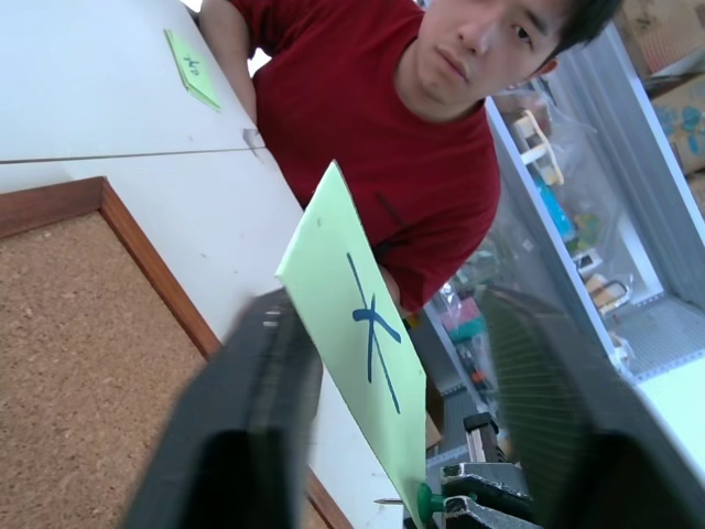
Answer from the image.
Query: Tell me by how much the surface at [120, 230] is farther from the camera than the note at [354, 321]. Measure in cm. Number only.
Result: 13.5
Query: I need to know which is nearer the camera, the green-headed pin at [424, 501] or the surface at [413, 31].
Result: green-headed pin at [424, 501]
Query: what is distance of the surface at [555, 49] to the camera
Measure in cm. Number only.
Result: 51.6
